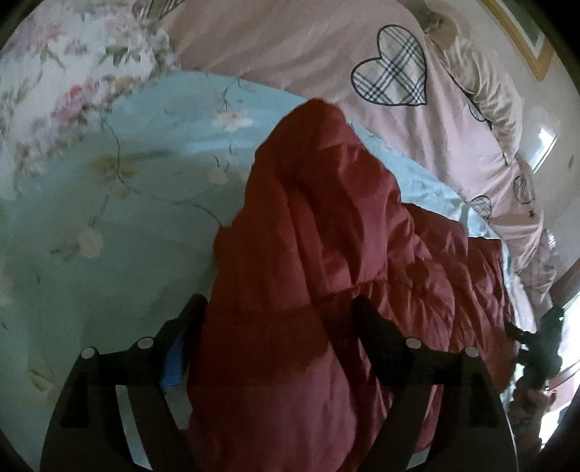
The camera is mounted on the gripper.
Tell me how far into the scene point x=393, y=150 sits, measured from the camera. (Unit: mm)
450
hey which is further back, the red padded jacket near x=326, y=236 or point x=125, y=232
point x=125, y=232
Depth of the light blue floral bedspread near x=109, y=218 from the viewer? (Unit: mm)
179
Of point x=345, y=244 and point x=153, y=226, which is a longer way from the camera?
point x=153, y=226
Of point x=356, y=85 and point x=332, y=231, which has the smaller depth?
point x=332, y=231
Give me the depth of point x=288, y=108. (Unit: mm)
372
How far is the light blue floral bedspread near x=109, y=218 to point x=356, y=85? (Unit: mm)
473
If you stretched a string from the red padded jacket near x=326, y=236 straight to point x=153, y=226, how long would it be? (Unit: mm)
169
